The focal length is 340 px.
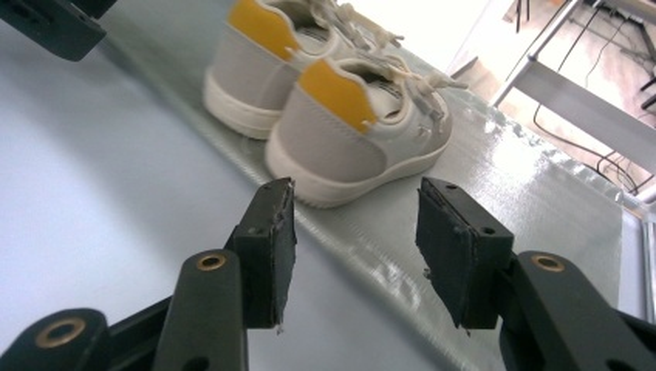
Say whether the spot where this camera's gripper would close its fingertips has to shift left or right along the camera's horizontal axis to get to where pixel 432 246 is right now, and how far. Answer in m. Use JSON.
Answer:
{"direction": "right", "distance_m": 0.020}

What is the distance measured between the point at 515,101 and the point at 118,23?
2305mm

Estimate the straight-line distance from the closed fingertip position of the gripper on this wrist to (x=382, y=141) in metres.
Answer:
0.061

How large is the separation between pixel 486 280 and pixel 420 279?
0.353 feet

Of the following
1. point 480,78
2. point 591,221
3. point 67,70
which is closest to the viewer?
point 67,70

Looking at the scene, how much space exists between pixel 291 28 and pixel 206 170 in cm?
8.7

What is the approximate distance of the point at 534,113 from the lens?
2.055 meters

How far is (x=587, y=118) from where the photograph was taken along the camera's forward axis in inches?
57.90

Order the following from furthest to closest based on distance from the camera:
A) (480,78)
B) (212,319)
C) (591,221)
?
1. (480,78)
2. (591,221)
3. (212,319)

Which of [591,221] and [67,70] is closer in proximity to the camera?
[67,70]

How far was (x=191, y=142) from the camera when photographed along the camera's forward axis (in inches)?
7.57

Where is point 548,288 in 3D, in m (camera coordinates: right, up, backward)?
(0.040, -0.019, -0.061)

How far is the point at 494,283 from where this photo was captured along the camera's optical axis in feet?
0.243

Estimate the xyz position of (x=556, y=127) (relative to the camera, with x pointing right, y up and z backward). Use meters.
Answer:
(1.413, 0.356, -2.062)

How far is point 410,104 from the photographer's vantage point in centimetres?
17.6

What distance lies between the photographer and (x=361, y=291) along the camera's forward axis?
0.164m

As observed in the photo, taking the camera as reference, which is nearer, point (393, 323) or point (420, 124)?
point (393, 323)

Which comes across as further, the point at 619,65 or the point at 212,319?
the point at 619,65

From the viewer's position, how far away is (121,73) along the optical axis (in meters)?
0.212

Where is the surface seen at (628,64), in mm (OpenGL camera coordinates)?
(3386, 1360, -3756)

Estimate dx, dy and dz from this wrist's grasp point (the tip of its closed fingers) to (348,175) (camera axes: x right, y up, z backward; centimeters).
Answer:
(0.2, 1.1, -5.7)

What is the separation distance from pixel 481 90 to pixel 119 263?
215.1cm

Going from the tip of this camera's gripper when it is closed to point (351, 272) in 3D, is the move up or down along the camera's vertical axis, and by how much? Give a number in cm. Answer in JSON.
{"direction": "down", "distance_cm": 3.8}

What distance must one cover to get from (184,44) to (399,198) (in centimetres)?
19.4

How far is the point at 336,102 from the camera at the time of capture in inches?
5.87

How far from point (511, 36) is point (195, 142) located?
3.437m

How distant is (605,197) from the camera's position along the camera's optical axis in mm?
297
